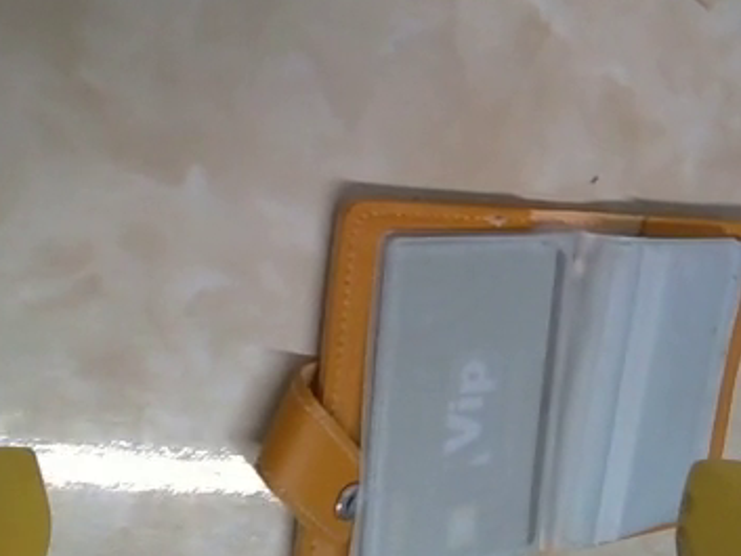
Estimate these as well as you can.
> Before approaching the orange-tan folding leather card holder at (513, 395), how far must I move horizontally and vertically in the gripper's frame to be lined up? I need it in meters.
0.040 to the right, 0.074 down
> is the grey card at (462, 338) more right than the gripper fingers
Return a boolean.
True
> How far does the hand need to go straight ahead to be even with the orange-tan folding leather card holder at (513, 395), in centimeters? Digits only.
10.6
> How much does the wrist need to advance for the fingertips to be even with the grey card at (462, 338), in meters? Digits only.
0.104
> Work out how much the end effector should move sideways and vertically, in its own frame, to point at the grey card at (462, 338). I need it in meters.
0.025 to the right, 0.054 down
